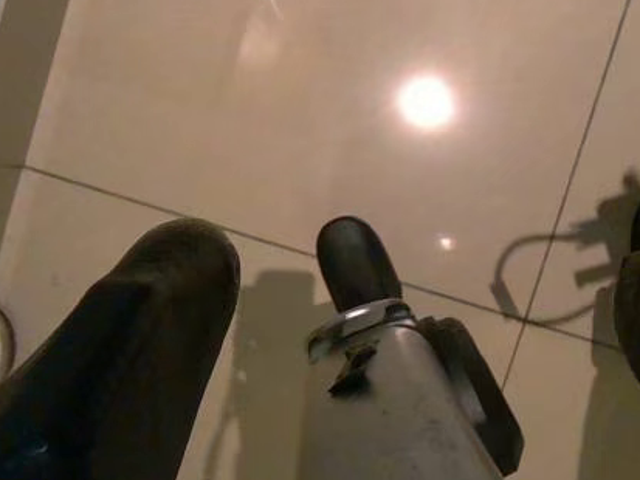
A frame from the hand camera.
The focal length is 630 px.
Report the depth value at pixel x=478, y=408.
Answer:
In camera coordinates, pixel x=478, y=408 has a depth of 26.4 cm.
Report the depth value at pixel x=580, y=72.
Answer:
In camera coordinates, pixel x=580, y=72 has a depth of 60.5 cm.
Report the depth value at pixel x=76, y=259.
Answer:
In camera coordinates, pixel x=76, y=259 has a depth of 65.8 cm.
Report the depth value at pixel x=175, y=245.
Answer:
In camera coordinates, pixel x=175, y=245 has a depth of 8.8 cm.
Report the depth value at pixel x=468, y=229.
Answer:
In camera coordinates, pixel x=468, y=229 has a depth of 63.5 cm.
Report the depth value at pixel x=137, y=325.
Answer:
In camera coordinates, pixel x=137, y=325 has a depth of 7.2 cm.
